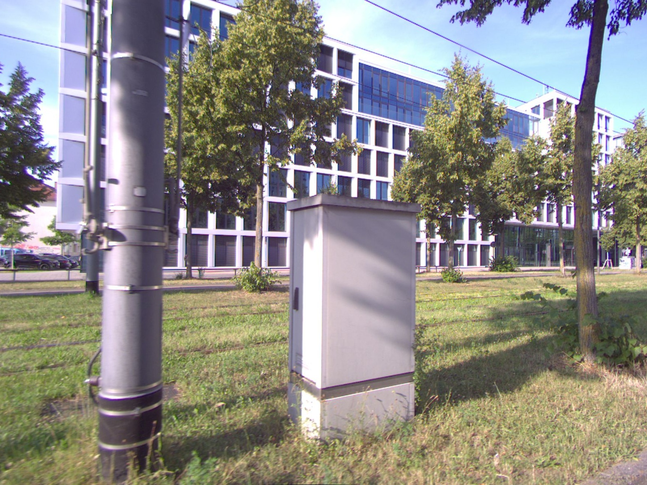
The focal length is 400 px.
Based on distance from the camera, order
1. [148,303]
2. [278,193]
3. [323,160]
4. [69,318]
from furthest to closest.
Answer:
[278,193] → [323,160] → [148,303] → [69,318]

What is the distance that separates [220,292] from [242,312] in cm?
424

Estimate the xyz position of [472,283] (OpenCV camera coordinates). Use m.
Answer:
(6.71, 1.77, 18.03)

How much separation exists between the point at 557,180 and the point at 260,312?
23081 millimetres

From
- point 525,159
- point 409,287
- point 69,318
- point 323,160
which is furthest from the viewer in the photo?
point 525,159

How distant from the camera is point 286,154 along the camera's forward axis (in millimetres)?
13894

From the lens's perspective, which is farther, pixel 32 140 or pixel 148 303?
pixel 32 140

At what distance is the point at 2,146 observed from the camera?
2140cm

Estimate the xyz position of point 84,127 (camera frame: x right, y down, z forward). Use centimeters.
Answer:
(-136, -63, 224)

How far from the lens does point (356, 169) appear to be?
1813 inches

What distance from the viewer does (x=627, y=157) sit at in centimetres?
2866

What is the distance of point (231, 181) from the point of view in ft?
78.4

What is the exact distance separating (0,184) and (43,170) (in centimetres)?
226

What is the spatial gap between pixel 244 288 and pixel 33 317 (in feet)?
22.0

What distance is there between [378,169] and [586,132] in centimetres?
4366

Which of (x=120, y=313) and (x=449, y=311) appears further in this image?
(x=449, y=311)

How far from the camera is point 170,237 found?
8.08 ft

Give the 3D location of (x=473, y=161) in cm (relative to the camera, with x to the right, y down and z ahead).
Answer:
(758, -395, 2030)

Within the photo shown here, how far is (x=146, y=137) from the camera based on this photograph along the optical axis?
231 cm

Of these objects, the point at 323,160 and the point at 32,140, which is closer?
the point at 323,160

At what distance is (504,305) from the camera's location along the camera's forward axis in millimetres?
10355

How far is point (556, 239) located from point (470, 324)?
20735mm

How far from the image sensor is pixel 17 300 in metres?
9.97
